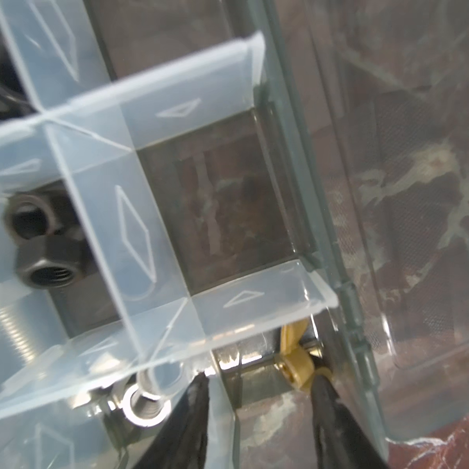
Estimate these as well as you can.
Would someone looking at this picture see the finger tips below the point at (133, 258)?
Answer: yes
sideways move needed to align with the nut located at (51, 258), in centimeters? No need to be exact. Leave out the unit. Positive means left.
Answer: 9
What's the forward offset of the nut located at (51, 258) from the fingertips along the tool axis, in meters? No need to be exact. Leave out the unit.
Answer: 0.04
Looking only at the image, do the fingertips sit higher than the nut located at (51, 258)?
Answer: no
